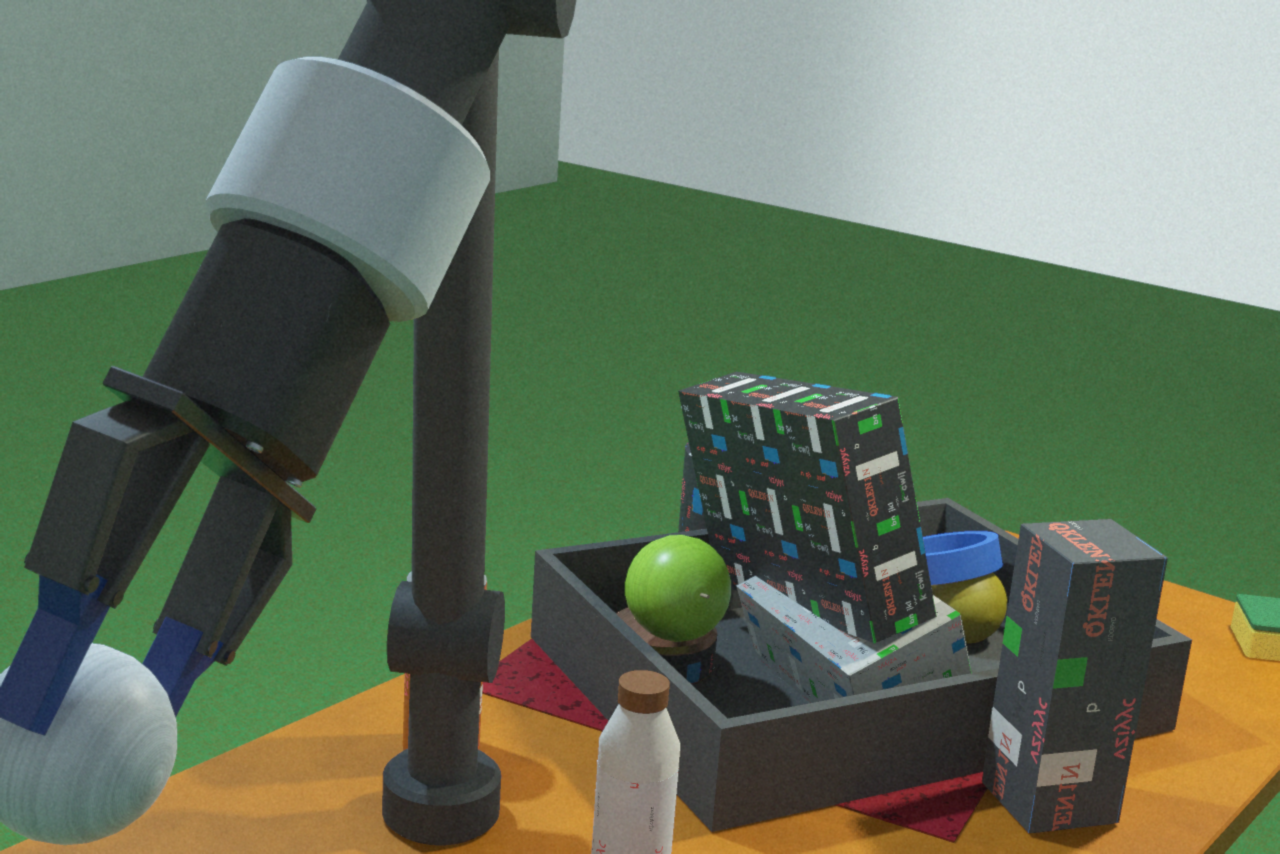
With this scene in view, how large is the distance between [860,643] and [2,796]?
80.0 centimetres

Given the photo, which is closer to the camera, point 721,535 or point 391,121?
point 391,121

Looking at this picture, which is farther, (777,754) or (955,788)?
(955,788)

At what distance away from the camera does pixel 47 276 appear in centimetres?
478.1

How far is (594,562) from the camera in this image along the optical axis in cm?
131.4

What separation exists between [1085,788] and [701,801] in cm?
25.5

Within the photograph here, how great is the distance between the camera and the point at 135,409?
1.476 ft

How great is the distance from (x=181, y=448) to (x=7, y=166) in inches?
176.64

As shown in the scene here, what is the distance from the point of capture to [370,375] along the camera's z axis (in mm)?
4133

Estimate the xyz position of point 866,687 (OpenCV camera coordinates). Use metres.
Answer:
(0.159, 0.182, 1.159)

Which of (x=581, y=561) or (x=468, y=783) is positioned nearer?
(x=468, y=783)

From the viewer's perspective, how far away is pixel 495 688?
123.6cm

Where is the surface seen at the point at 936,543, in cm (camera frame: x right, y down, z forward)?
(25.1, 9.9, 140.3)

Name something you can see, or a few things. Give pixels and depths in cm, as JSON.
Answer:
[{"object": "box", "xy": [812, 498], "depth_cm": 117.4}]

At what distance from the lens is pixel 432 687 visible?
1017mm

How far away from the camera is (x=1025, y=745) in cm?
109.4

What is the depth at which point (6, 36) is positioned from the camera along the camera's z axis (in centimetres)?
448.5

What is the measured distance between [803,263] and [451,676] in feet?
15.686
